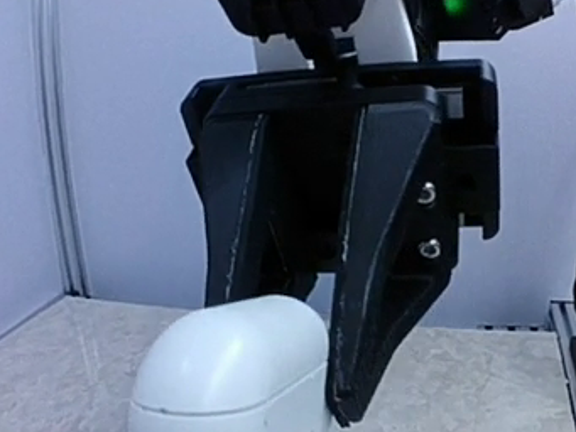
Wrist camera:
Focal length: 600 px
Input: how far is it the spot at pixel column 467, row 383 to the spot at pixel column 183, row 361
[centimetres] Digits only.
Output: 53.2
Input: depth from camera for the spot at pixel column 183, row 361
[centimetres] Digits only.
Output: 10.6
Input: How far does the spot at pixel column 534, row 407 lie from the point of view of this shot (centimetres)? Digits only.
Output: 51.8
Input: Give the depth of the spot at pixel column 7, row 274 relative to the camera. [centimetres] Digits only.
Output: 81.3
